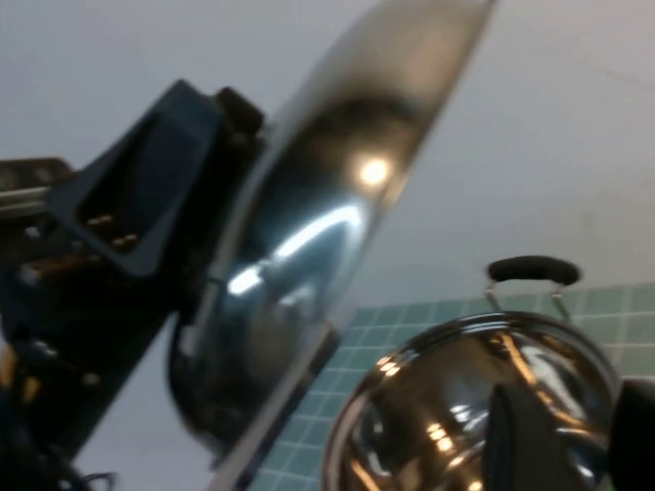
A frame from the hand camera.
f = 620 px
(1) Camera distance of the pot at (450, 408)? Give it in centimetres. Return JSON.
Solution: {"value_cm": 55.9}
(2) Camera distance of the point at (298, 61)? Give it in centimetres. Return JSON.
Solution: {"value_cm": 64.7}
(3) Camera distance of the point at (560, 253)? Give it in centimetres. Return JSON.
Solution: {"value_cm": 71.5}
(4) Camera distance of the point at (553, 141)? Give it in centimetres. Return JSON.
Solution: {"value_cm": 61.7}
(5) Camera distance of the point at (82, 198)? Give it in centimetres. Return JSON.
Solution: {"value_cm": 21.8}
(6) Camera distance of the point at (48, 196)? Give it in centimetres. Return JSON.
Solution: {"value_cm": 22.1}
